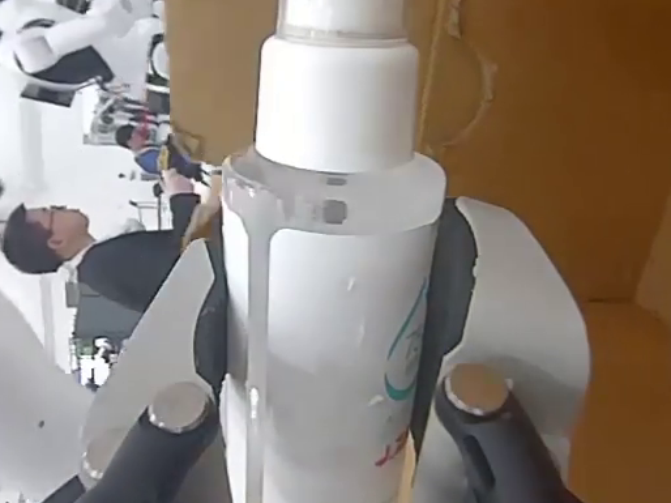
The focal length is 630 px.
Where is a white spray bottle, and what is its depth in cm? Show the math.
Position in the image: (332, 205)
Edges: (224, 215), (437, 217)
Span in pixels = sqrt((437 - 224)^2 + (217 - 215)^2) = 213 px
Actual span ≈ 3.6 cm
Depth = focal length * actual span / span in pixels = 630 * 3.6 / 213 = 10.6 cm
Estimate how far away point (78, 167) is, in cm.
597.9
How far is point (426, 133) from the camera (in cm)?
28.8
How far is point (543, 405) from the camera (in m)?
0.090
